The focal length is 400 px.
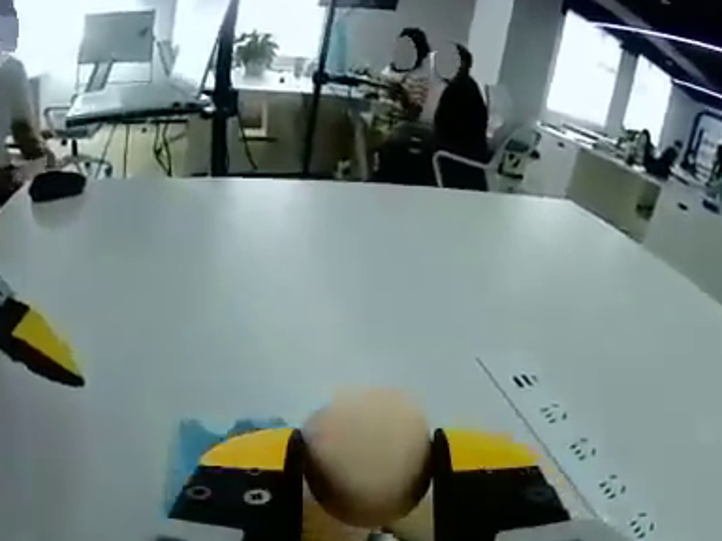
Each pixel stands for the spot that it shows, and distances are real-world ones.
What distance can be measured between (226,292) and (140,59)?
162.17 inches

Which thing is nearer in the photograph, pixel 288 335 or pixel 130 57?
pixel 288 335

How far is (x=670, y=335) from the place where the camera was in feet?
1.372

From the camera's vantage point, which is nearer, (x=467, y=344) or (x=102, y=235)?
(x=467, y=344)

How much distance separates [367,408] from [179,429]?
141 millimetres

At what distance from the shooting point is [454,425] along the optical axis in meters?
0.267

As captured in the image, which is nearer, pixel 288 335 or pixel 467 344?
pixel 288 335

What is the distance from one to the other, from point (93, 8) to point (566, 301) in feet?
15.474

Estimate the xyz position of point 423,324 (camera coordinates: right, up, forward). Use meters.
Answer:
(0.059, -0.051, 0.371)

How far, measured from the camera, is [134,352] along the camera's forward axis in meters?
0.268

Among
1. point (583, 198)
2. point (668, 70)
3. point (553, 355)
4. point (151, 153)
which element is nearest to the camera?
point (553, 355)

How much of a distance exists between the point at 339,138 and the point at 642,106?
17.451 ft

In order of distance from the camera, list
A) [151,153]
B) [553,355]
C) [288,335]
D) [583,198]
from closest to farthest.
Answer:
1. [288,335]
2. [553,355]
3. [583,198]
4. [151,153]

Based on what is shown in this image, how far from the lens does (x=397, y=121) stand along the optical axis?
7.498ft

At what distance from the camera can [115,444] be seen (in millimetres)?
197

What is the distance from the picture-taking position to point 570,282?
507 mm

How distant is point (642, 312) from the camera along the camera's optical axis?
46.5 centimetres

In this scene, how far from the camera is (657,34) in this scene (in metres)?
3.363

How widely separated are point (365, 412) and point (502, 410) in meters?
0.222

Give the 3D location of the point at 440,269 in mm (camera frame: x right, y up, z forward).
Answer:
(96, 1, 472)

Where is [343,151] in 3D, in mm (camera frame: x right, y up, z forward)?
(-109, 714, 2302)

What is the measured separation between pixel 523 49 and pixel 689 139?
3425 mm

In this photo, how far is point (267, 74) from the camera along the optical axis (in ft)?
9.206
